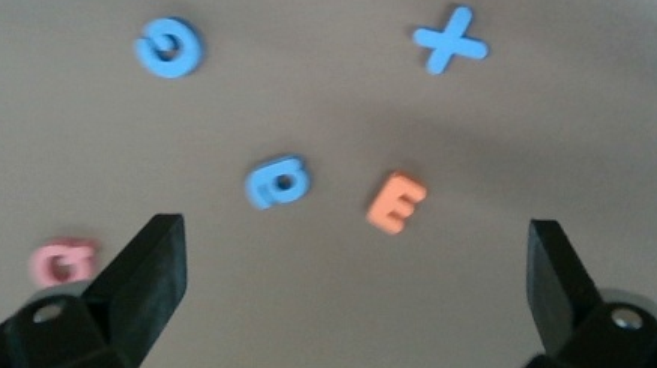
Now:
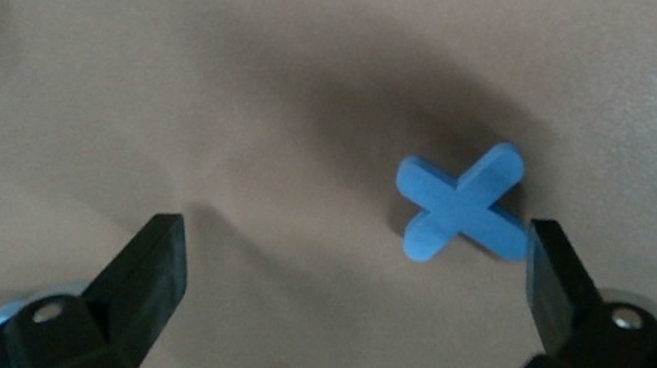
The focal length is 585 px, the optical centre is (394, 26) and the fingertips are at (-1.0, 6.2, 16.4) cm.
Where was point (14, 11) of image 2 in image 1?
[214, 27]
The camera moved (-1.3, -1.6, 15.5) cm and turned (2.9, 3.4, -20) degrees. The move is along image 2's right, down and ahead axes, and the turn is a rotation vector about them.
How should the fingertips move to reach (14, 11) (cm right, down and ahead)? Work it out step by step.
Same point in image 1: (214, 27)
Lens distortion: small
Without the rotation = (214, 27) rotated by (-2.9, -3.4, 20) degrees = (182, -13)
Parallax in x = 182 - 14 = 168 px
Pixels from centre = 182 - 394 = -212 px
Depth = (focal length * move right - pixels from centre * move ahead) / parallax = (585 * (-1.3) - (-212) * 15.5) / 168 = (-760.5 - (-3286)) / 168 = 2525.5 / 168 = 15.0 cm
Right of the camera = (x - centre x) * depth / focal length = (14 - 394) * 15.0 / 585 = -9.7 cm
Down from the camera = (y - centre y) * depth / focal length = (11 - 26) * 15.0 / 585 = -0.4 cm
From the fingertips = (right, down, depth) - fingertips = (-9.7, -0.4, 15.0) - (-1.0, 6.2, 16.4) = (-8.7, -6.6, -1.4) cm
Between the fingers? no
